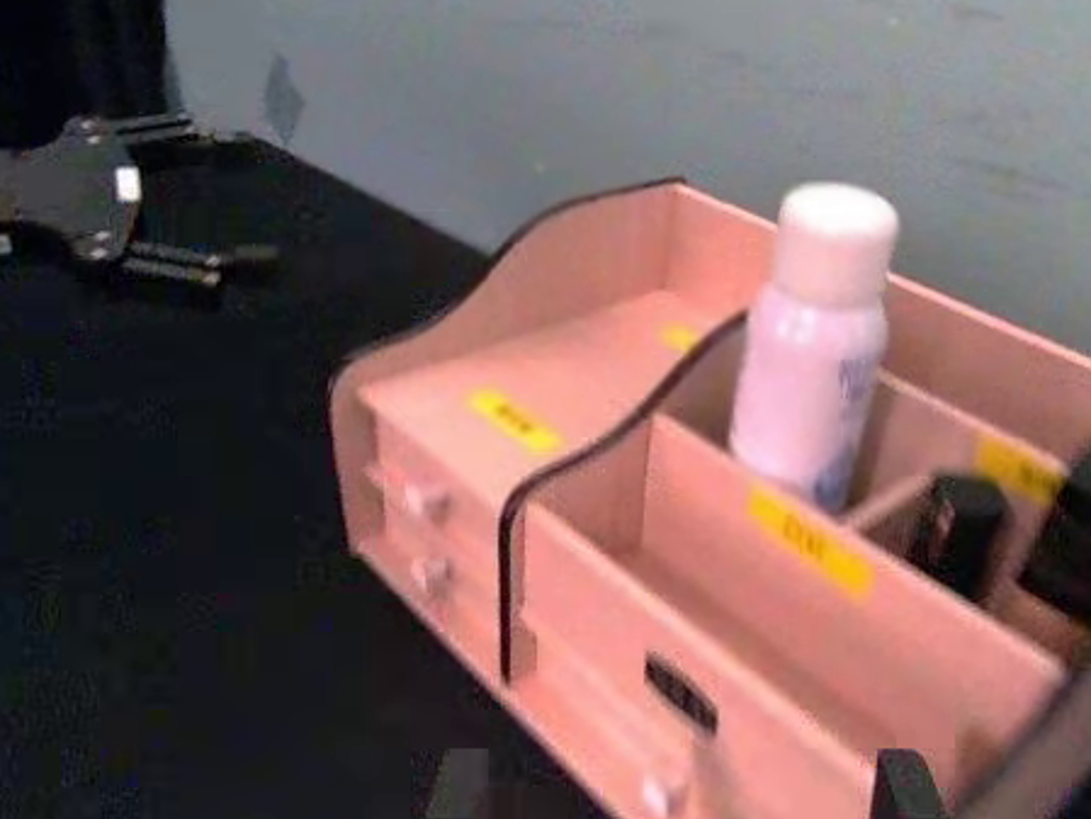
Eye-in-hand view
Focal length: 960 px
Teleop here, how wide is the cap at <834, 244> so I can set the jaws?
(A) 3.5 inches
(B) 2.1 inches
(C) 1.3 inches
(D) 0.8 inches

C

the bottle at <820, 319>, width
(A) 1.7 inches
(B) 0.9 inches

A

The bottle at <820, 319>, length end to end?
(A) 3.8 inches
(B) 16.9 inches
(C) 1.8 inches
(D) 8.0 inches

A

